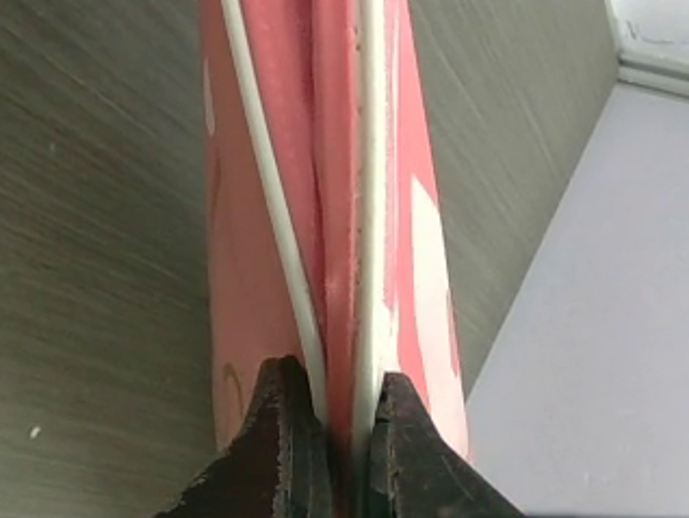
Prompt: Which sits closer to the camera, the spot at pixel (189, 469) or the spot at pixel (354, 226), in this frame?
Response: The spot at pixel (354, 226) is nearer.

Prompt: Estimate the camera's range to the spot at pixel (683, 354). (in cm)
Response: Roughly 80.5 cm from the viewpoint.

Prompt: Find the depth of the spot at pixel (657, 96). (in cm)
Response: Estimated at 90.3 cm.

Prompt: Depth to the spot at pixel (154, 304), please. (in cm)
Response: 42.0 cm from the camera.

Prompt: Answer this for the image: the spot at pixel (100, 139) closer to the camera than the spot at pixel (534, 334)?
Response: yep

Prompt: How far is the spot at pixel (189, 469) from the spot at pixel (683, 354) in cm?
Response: approx 52.2 cm

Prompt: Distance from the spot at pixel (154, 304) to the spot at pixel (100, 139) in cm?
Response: About 9.5 cm apart.

